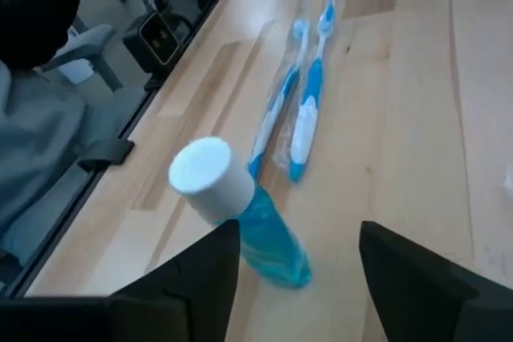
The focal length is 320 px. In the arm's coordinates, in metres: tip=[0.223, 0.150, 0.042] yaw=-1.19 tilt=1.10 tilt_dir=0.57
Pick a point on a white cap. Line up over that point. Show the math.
White cap: pixel (213, 181)
Spot straight below the gripper: (335, 292)
Gap right in the picture ≈ -0.017 m
Gap up in the picture ≈ 0.003 m
Picture right, in the arm's axes = (cos(yaw), sin(yaw)) = (cos(-1.19), sin(-1.19)) = (0.372, -0.928)
Picture up, in the arm's axes = (-sin(yaw), cos(yaw)) = (0.928, 0.372)
Move = gap right × picture right + gap up × picture up = -0.017 × (0.372, -0.928) + 0.003 × (0.928, 0.372) = (-0.004, 0.017) m
Target = tip + move = (0.223, 0.150) + (-0.004, 0.017) = (0.219, 0.167) m
Distance to move = √((-0.004)² + 0.017²) = 0.017 m
Lined up to begin with (within 0.02 m)? 0.017 < 0.02, so yes
